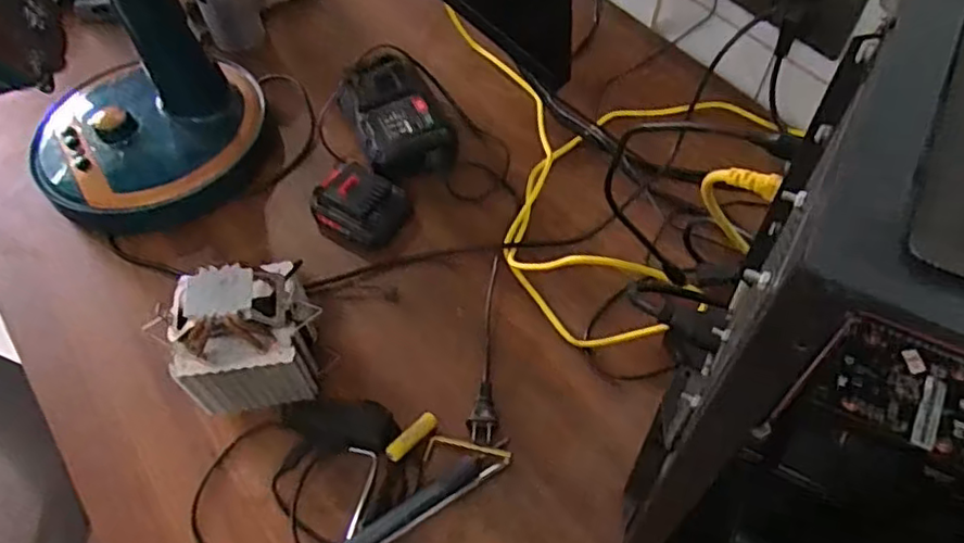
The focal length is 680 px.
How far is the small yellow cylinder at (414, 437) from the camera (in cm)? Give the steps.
Opposite edges: (387, 457), (435, 416)
Physical span ≈ 5.3 cm
Apparent span = √((435 - 387)² + (457 - 416)²) = 63 px
Depth = focal length · physical span / apparent span = 680 · 5.3 / 63 = 57.2 cm
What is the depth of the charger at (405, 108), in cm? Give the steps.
Opposite edges: (374, 55), (433, 171)
Physical span ≈ 14.4 cm
Apparent span = √((433 - 374)² + (171 - 55)²) = 130 px
Depth = focal length · physical span / apparent span = 680 · 14.4 / 130 = 75.3 cm
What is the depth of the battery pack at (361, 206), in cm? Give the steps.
Opposite edges: (317, 184), (397, 234)
Physical span ≈ 9.6 cm
Apparent span = √((397 - 317)² + (234 - 184)²) = 94 px
Depth = focal length · physical span / apparent span = 680 · 9.6 / 94 = 69.4 cm
